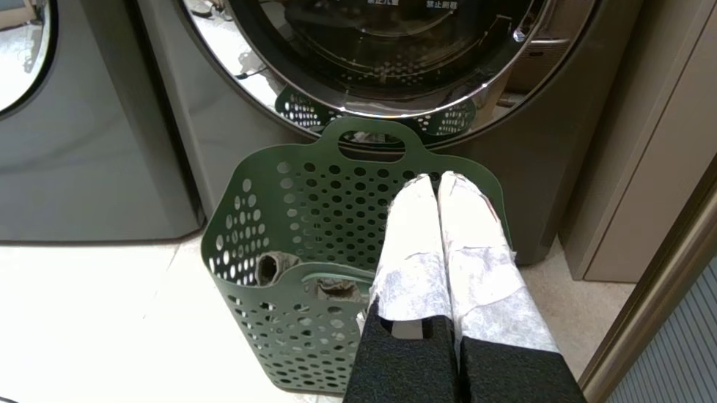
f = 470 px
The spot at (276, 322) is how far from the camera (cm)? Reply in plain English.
Looks like 58.5cm.

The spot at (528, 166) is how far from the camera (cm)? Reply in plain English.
Looks like 74.9cm.

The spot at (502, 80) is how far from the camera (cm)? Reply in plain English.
Looks like 64.3cm.

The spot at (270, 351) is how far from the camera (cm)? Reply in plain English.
Looks like 64.8cm.

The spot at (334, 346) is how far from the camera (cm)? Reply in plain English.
Looks like 61.4cm.

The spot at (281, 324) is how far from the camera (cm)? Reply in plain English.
Looks like 59.0cm.

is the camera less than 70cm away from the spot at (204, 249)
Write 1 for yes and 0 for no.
1

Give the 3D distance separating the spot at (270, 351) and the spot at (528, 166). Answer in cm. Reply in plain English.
Estimated: 47.5cm.

